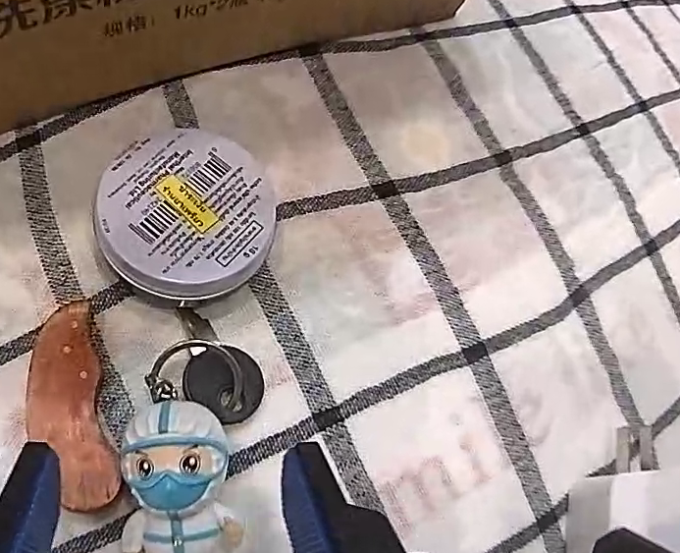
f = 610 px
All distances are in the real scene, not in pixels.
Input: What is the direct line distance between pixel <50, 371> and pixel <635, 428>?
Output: My estimate is 7.7 in.
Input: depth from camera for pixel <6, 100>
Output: 5.9 in, roughly.
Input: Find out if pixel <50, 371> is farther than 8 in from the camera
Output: no
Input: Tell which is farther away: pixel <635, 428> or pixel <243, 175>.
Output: Pixel <635, 428> sits farther back.
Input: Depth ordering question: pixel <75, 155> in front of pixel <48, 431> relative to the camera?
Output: no
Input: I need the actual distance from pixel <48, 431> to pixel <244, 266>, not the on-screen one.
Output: roughly 2.6 in
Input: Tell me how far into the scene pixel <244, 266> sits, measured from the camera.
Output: About 6.0 in from the camera.
